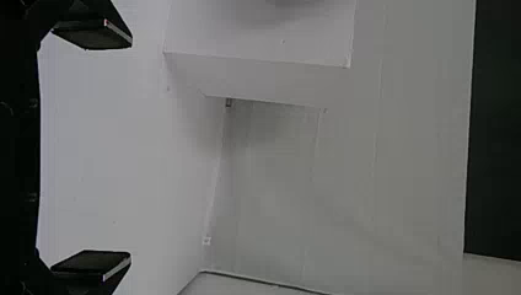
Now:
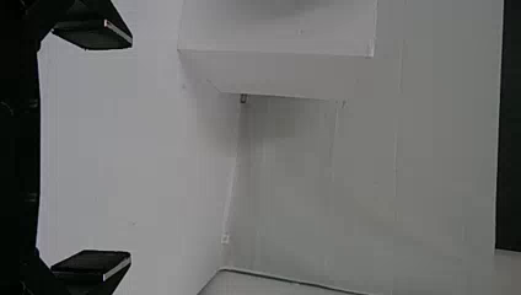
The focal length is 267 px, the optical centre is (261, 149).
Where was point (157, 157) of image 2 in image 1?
[140, 158]
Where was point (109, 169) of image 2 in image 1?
[91, 167]
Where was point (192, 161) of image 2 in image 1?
[174, 162]
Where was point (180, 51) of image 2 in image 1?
[165, 54]
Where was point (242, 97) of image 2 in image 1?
[228, 101]
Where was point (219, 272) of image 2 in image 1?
[199, 274]
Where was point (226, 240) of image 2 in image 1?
[208, 242]
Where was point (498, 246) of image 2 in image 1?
[467, 250]
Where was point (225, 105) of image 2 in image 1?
[210, 108]
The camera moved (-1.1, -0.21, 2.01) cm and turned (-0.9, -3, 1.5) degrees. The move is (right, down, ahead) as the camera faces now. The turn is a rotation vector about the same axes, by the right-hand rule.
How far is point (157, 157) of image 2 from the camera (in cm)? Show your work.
In image 1: (140, 158)
Lens distortion: small
With the camera's turn undone = (140, 158) rotated by (0.9, 3, -1.5) degrees = (157, 157)
Shift in x = 157 − 157 = 0 px, too small to triangulate
Depth by eye ≈ 53.6 cm
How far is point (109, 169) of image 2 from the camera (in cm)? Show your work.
In image 1: (91, 167)
Lens distortion: small
With the camera's turn undone = (91, 167) rotated by (0.9, 3, -1.5) degrees = (111, 166)
Shift in y = 166 − 169 = -3 px, too small to triangulate
Depth by eye ≈ 40.8 cm
